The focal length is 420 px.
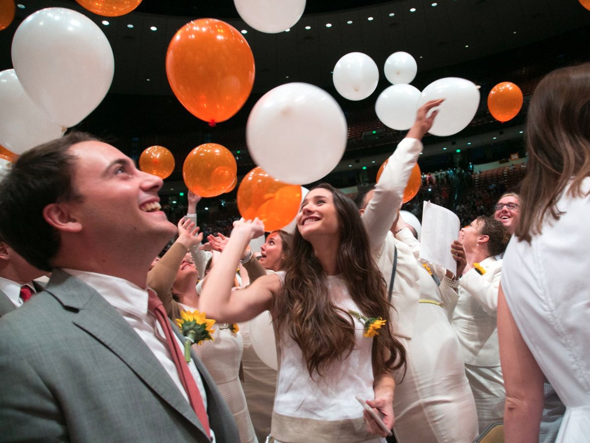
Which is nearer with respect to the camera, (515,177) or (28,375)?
(28,375)

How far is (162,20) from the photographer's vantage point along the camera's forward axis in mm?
8992

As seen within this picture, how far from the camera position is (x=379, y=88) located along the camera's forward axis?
44.1 feet

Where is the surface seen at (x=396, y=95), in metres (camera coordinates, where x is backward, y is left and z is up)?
(-3.57, -0.86, 1.08)

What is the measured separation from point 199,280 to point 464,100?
87.8 inches

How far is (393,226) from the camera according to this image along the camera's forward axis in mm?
2758

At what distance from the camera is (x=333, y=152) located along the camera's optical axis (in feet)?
5.28

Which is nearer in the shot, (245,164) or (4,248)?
(4,248)

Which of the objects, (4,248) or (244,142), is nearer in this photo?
(4,248)

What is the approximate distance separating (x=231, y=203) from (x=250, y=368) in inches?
472

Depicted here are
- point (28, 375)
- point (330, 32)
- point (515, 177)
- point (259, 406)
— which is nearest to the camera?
point (28, 375)

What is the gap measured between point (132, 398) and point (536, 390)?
0.77m

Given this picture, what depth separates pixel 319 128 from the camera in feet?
5.03

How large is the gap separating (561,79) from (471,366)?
5.70 ft

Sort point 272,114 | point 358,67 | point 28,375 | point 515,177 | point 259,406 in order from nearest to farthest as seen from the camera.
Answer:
point 28,375 < point 272,114 < point 259,406 < point 358,67 < point 515,177

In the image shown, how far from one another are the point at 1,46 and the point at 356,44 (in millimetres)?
8181

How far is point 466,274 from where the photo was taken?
2.11 metres

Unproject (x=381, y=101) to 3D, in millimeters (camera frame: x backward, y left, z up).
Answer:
(-3697, -763, 1059)

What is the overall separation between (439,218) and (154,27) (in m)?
8.93

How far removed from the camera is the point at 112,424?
0.68 m

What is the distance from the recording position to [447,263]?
7.47 feet

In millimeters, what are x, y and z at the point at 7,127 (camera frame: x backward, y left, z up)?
(-2254, 1549, 505)

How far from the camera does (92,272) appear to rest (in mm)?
875
